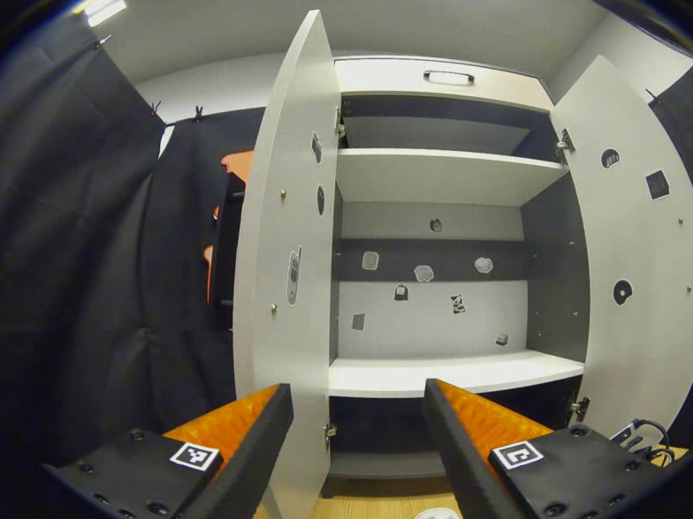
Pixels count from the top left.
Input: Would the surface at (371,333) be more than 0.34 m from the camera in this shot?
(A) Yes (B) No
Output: A
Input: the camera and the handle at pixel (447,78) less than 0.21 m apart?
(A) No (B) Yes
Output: A
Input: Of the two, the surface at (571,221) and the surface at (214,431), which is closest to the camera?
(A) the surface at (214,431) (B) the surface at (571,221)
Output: A
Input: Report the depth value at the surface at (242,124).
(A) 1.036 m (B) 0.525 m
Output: A
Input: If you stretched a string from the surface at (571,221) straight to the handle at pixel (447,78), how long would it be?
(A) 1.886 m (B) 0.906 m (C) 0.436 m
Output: C
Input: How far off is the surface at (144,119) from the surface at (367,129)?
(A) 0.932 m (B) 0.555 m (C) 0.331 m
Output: A
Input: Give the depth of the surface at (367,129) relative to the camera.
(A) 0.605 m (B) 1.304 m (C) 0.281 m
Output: A
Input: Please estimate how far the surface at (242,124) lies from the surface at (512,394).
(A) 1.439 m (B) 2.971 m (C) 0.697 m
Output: A
